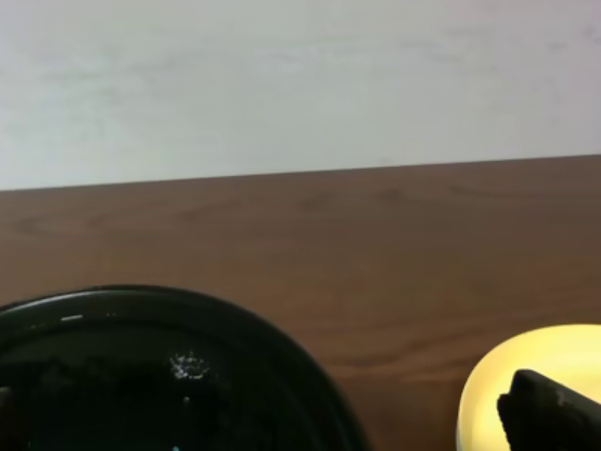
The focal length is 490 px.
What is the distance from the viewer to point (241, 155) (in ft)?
1.986

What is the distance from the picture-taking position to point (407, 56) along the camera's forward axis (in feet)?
1.844

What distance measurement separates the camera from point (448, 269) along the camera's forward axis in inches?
16.84

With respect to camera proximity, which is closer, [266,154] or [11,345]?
[11,345]

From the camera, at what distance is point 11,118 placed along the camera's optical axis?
572 millimetres

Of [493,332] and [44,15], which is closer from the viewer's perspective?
[493,332]

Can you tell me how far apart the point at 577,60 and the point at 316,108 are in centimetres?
29.0

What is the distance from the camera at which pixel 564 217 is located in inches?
19.72

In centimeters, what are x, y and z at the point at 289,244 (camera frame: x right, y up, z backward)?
(-1.2, -1.8, -47.3)

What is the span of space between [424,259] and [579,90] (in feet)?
1.024

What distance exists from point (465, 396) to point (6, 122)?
59.0 centimetres

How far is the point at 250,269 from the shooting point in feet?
1.432

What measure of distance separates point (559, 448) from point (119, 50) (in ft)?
1.876

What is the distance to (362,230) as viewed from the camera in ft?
1.612

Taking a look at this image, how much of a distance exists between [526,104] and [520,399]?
57.3 centimetres

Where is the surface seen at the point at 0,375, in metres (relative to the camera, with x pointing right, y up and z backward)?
(-0.214, -0.107, -0.324)

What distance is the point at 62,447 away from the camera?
0.273m

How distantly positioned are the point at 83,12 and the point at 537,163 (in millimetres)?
553

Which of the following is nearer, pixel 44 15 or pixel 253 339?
pixel 253 339

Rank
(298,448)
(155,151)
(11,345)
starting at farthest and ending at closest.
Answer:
(155,151), (11,345), (298,448)

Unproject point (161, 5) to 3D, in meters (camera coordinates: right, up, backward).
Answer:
(-0.151, 0.238, -0.520)

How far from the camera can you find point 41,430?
0.283 m

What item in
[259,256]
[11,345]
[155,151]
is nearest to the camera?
[11,345]
